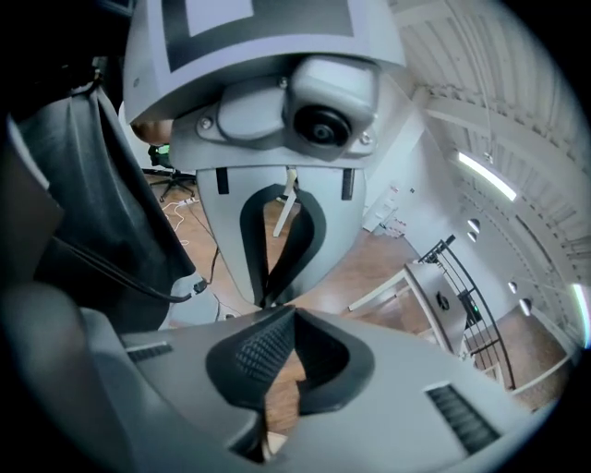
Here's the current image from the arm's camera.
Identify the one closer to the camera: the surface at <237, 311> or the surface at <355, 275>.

The surface at <237, 311>

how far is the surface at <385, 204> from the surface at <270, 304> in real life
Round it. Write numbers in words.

Three hundred twenty-seven centimetres

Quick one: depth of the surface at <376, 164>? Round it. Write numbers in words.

Two hundred five centimetres

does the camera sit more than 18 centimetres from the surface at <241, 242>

No

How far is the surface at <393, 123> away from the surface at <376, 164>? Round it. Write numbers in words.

Eighty-three centimetres

